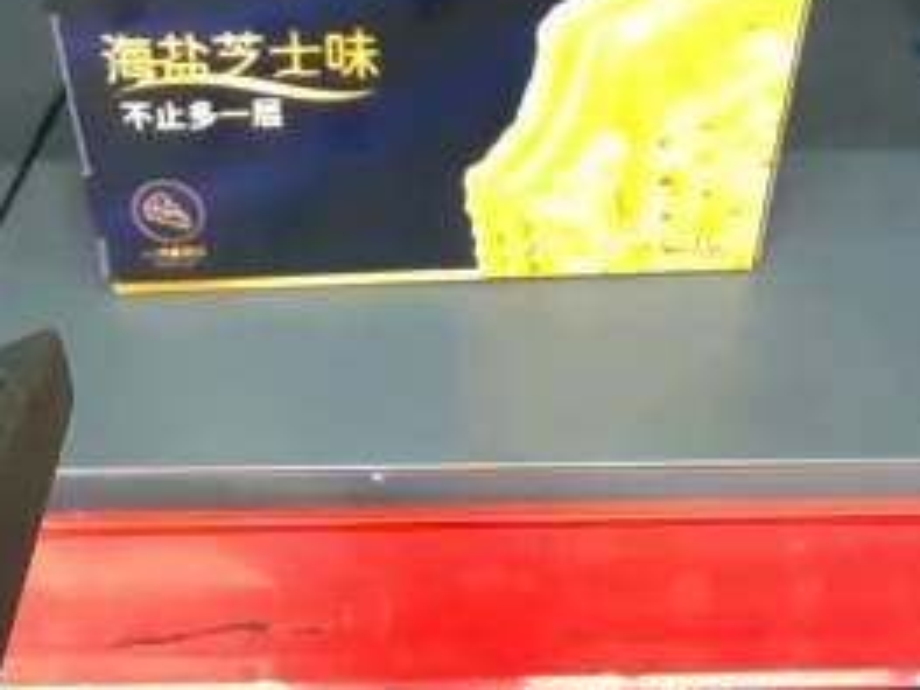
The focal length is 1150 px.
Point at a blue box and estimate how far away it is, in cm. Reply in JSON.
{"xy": [425, 43], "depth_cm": 24.0}
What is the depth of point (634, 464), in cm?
23.0
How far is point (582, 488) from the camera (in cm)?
23.2
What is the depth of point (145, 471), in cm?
23.1
